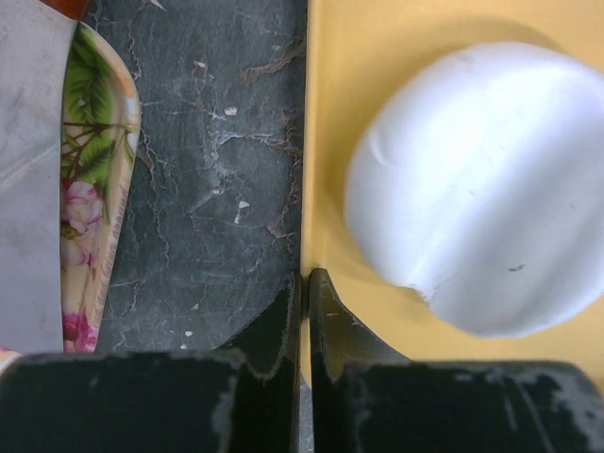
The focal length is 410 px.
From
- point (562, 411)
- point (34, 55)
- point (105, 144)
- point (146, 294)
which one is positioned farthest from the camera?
point (146, 294)

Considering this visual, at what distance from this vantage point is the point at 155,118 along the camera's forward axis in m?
0.127

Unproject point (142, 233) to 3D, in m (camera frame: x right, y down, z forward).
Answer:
(-0.056, 0.002, 0.144)

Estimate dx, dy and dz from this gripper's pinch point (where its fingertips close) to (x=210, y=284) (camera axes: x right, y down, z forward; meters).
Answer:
(-0.036, 0.003, 0.005)

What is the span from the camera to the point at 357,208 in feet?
0.402

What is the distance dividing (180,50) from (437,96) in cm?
7.4

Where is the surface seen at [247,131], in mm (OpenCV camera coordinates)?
(-17, -30, 130)

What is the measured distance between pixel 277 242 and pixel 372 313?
4.8 cm

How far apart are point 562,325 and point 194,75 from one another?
0.563ft

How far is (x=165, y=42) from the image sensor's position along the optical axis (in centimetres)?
11.8

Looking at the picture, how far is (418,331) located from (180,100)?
0.406 feet

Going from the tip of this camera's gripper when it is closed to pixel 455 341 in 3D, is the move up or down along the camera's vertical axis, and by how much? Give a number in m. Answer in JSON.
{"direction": "down", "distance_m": 0.028}

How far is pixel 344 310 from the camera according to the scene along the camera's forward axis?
0.103 metres

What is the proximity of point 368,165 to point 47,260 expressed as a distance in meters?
0.108

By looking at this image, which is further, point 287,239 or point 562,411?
point 287,239

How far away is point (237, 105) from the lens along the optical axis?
12.7 cm

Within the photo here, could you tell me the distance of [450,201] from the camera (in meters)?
0.120

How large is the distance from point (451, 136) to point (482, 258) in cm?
4.2

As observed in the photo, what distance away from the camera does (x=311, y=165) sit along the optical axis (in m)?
0.132

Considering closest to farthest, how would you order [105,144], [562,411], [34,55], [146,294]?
1. [562,411]
2. [34,55]
3. [105,144]
4. [146,294]

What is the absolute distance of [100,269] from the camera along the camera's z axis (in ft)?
0.433

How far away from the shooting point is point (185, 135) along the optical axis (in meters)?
0.130

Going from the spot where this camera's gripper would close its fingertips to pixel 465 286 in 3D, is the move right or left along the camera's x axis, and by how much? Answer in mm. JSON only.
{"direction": "right", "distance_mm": 52}

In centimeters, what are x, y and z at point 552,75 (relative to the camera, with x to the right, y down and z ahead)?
(6.7, -4.0, 10.6)

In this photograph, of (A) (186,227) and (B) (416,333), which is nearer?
(A) (186,227)

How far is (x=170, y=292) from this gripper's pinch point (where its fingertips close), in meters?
0.052
